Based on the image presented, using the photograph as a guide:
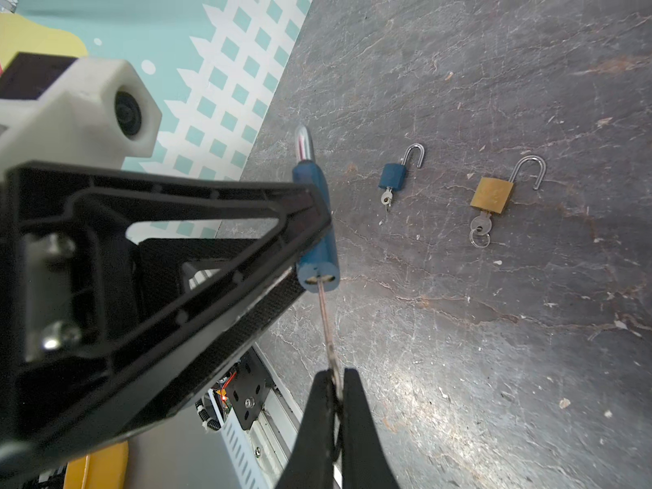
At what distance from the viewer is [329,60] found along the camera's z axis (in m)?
0.438

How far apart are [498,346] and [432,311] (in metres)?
0.053

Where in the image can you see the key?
(326, 330)

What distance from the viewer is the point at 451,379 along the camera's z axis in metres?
0.210

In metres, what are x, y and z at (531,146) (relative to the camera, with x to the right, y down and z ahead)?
(0.162, -0.072, 0.205)

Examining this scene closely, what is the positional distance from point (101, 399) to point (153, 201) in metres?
0.045

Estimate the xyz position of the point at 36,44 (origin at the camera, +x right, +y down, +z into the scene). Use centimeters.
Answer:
(-42.6, -27.7, 41.3)

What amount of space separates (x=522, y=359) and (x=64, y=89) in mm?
278

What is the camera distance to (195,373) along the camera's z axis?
4.21 inches

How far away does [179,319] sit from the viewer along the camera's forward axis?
0.067m

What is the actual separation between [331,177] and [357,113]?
8.6 centimetres

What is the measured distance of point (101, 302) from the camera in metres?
0.068

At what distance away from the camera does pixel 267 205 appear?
0.270ft

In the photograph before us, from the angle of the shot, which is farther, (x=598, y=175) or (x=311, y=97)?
(x=311, y=97)

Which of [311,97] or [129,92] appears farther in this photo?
[311,97]

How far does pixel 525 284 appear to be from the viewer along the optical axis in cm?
18.9

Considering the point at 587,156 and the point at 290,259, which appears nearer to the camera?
the point at 290,259

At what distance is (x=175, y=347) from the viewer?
0.064 m
